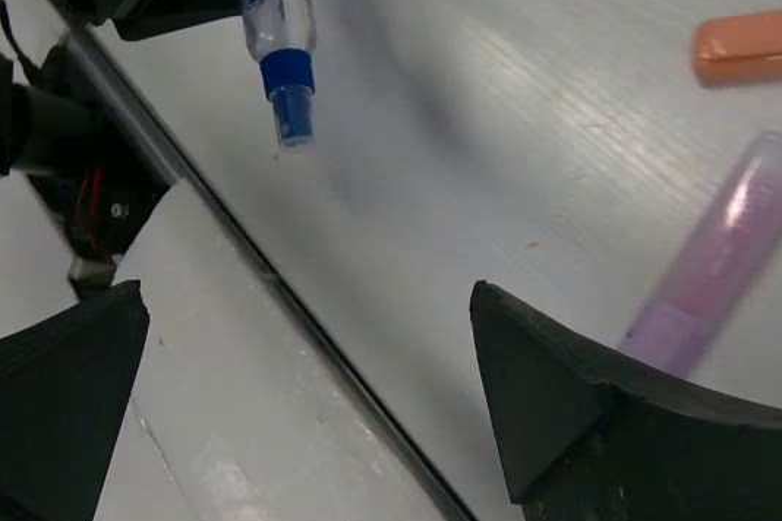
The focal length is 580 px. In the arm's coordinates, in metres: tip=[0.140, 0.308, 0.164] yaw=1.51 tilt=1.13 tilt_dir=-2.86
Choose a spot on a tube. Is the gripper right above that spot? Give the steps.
Tube: pixel (271, 31)
Where the gripper would land: (500, 303)
Gap right in the image: about -0.062 m
Gap up in the image: about 0.113 m
Image right, in the arm's axes = (cos(yaw), sin(yaw)) = (cos(1.51), sin(1.51)) = (0.061, 0.998)
Image up, in the arm's axes = (-sin(yaw), cos(yaw)) = (-0.998, 0.061)
Move = gap right * image right + gap up * image up = -0.062 * (0.061, 0.998) + 0.113 * (-0.998, 0.061) = (-0.117, -0.055) m
New position = tip + move = (0.140, 0.308) + (-0.117, -0.055) = (0.023, 0.253) m
Distance to move = sqrt((-0.117)^2 + (-0.055)^2) = 0.129 m
Lined up (within 0.02 m)? 0.129 >= 0.02, so no
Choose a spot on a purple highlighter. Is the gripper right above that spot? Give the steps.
Purple highlighter: pixel (715, 268)
Where the gripper would land: (500, 303)
Gap right in the image: about 0.084 m
Gap up in the image: about 0.012 m
Image right, in the arm's axes = (cos(yaw), sin(yaw)) = (cos(1.51), sin(1.51)) = (0.061, 0.998)
Image up, in the arm's axes = (-sin(yaw), cos(yaw)) = (-0.998, 0.061)
Move = gap right * image right + gap up * image up = 0.084 * (0.061, 0.998) + 0.012 * (-0.998, 0.061) = (-0.007, 0.085) m
New position = tip + move = (0.140, 0.308) + (-0.007, 0.085) = (0.133, 0.393) m
Distance to move = sqrt((-0.007)^2 + 0.085^2) = 0.085 m
Lined up (within 0.02 m)? 0.085 >= 0.02, so no
